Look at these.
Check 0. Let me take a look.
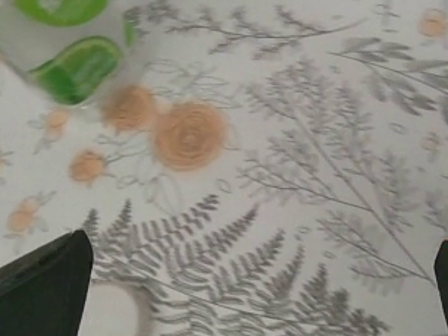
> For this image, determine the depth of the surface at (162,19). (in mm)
342 mm
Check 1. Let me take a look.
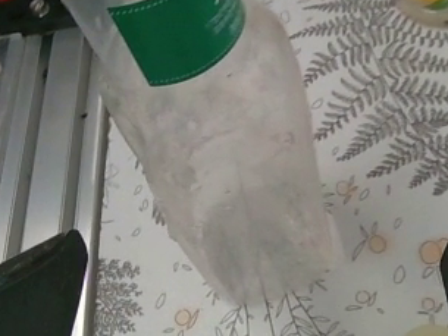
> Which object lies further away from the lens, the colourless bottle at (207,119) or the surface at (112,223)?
the surface at (112,223)
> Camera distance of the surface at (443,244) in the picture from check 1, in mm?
257 mm
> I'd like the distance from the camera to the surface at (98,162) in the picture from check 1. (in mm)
328 mm
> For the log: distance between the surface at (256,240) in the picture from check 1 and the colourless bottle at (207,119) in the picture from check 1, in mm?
67 mm
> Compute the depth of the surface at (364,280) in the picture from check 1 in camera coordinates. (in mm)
257 mm
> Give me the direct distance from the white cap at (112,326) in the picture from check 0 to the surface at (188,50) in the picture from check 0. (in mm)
154 mm
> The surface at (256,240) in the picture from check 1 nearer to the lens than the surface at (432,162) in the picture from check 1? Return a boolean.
true
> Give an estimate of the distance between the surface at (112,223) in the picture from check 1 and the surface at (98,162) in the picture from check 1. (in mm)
41 mm
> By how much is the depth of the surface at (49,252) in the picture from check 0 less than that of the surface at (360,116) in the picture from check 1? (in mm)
170 mm
